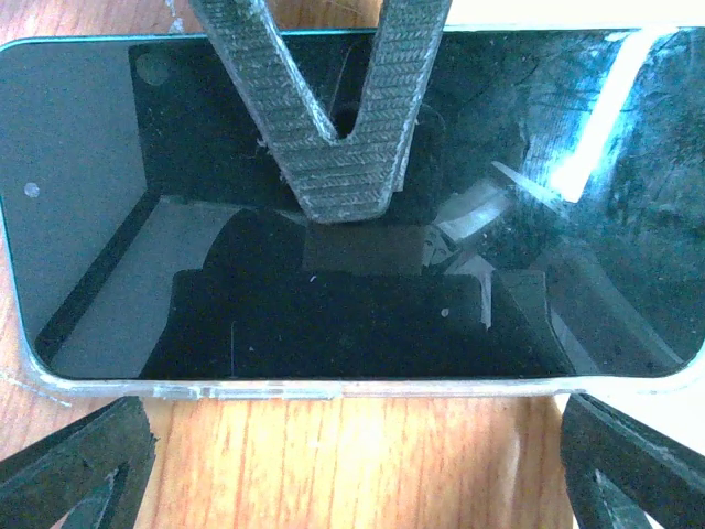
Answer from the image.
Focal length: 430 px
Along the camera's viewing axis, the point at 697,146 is 89 millimeters out.
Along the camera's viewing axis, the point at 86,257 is 93 millimeters out.
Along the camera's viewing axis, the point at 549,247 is 89 millimeters out.
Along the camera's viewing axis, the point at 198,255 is 92 millimeters out.
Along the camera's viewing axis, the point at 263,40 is 71 millimeters out.
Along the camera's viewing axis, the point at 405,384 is 92 millimeters out.
